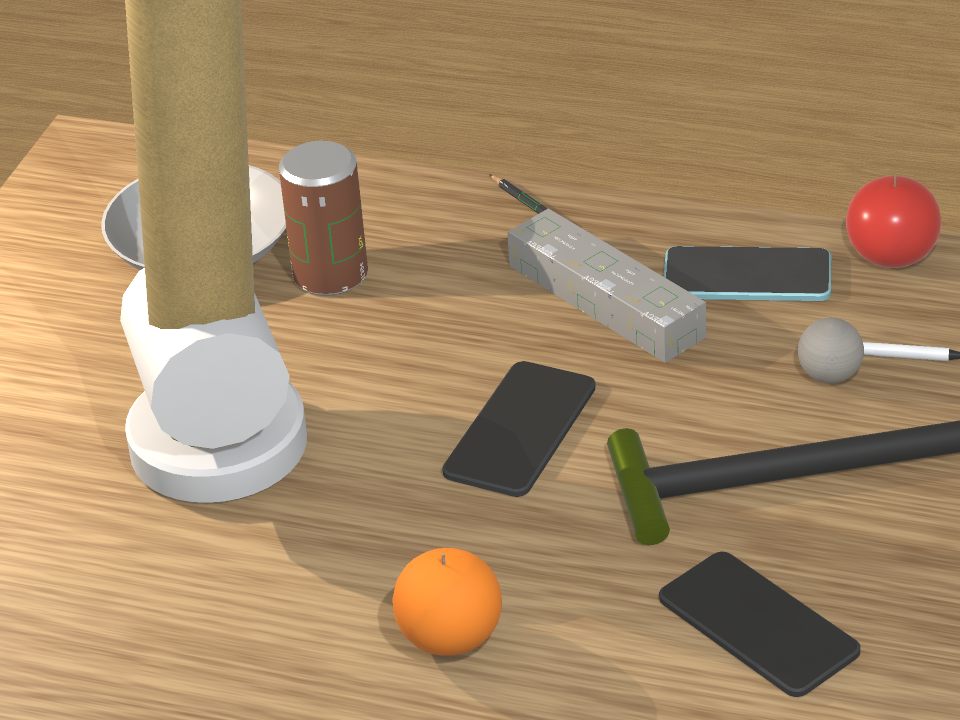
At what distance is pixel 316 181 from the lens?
7.502ft

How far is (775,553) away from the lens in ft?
6.798

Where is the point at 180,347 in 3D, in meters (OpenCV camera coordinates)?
(-0.227, -0.009, 2.070)

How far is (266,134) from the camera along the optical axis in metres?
4.103

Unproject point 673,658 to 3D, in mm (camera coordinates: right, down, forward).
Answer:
(141, 218, 1990)

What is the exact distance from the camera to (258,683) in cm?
199.6

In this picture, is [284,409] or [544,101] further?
[544,101]

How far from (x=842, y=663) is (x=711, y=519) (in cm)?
18.8

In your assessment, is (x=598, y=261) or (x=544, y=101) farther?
(x=544, y=101)

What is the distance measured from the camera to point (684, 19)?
4.289 m

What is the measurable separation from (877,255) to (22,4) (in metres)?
2.442

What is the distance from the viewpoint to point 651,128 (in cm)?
405.4

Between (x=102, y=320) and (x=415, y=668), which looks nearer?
(x=415, y=668)

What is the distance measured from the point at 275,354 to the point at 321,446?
133mm

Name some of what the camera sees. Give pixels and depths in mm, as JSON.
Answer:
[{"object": "ball", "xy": [830, 350], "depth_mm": 2192}, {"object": "pencil", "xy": [519, 194], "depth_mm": 2451}]

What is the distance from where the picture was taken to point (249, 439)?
216.1 cm

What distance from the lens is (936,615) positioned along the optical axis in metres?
2.009

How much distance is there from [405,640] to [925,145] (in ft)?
7.024
